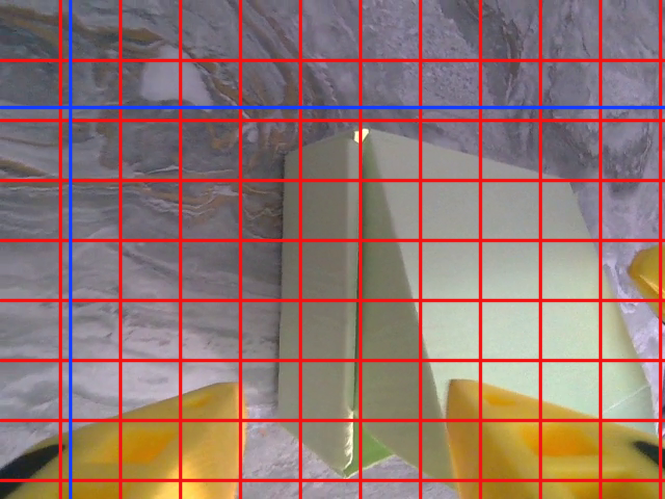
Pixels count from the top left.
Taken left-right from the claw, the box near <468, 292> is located 40 mm right.
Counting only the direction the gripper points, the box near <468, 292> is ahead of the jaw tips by 43 mm.
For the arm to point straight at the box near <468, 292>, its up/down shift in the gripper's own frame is 4 mm up.
